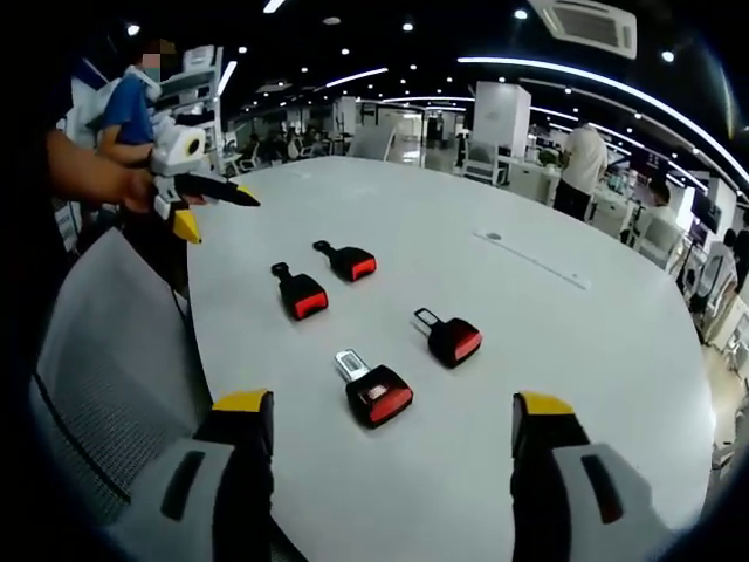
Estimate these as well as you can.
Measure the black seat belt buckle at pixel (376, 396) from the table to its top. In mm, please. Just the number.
26
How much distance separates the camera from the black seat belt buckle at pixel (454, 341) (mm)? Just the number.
248
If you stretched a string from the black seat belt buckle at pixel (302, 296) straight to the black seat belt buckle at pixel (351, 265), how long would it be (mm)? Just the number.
95
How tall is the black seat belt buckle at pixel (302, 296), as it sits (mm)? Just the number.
31
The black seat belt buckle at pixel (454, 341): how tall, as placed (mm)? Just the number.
28
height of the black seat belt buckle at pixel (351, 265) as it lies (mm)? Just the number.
30
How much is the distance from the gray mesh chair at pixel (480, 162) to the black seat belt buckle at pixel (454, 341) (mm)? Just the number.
3194
